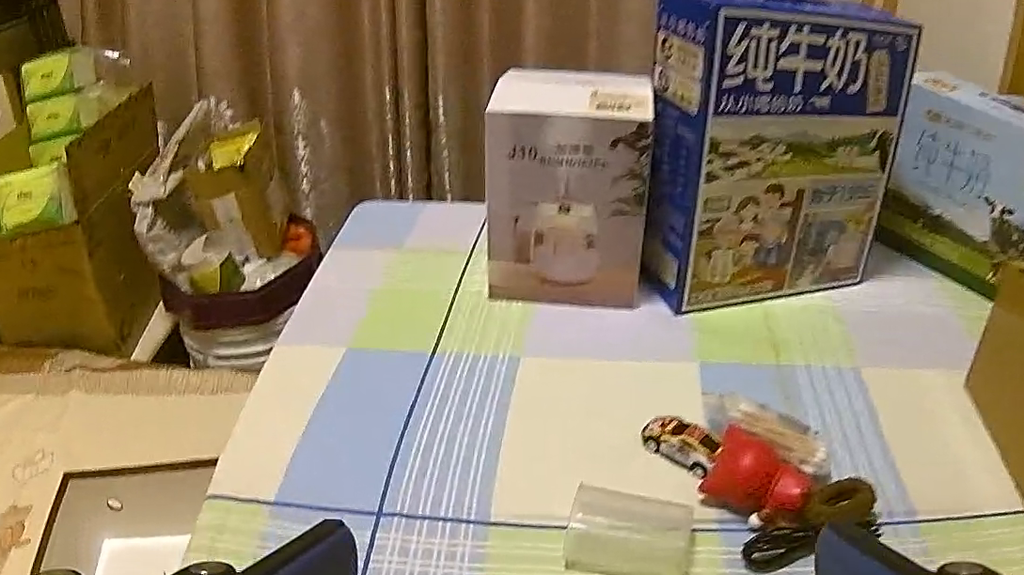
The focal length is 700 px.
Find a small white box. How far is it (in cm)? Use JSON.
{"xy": [567, 136], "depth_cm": 53.7}
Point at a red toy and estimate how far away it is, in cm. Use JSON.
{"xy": [749, 480], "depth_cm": 43.3}
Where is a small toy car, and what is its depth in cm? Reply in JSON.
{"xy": [671, 437], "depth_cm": 48.0}
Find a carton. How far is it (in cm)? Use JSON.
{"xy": [995, 183], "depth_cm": 63.5}
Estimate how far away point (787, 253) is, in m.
0.635
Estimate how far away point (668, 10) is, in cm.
52.7
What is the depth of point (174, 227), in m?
1.011
